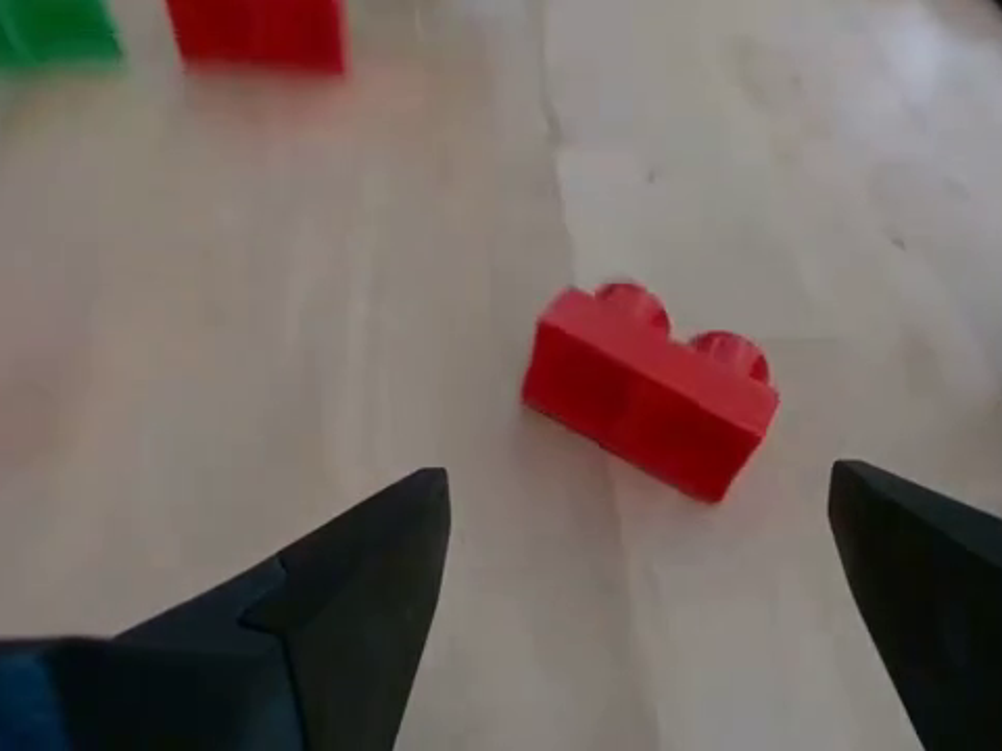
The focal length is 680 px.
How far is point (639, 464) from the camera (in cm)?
19.0
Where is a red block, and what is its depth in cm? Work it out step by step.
Position in the image: (675, 403)
Edges: (539, 319), (761, 440)
Apparent span = sqrt((761 - 539)^2 + (440 - 319)^2) = 253 px
Physical span ≈ 6.3 cm
Distance from the camera = focal length * physical span / apparent span = 680 * 6.3 / 253 = 16.9 cm
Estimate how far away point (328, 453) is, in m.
0.18
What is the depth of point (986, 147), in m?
0.34
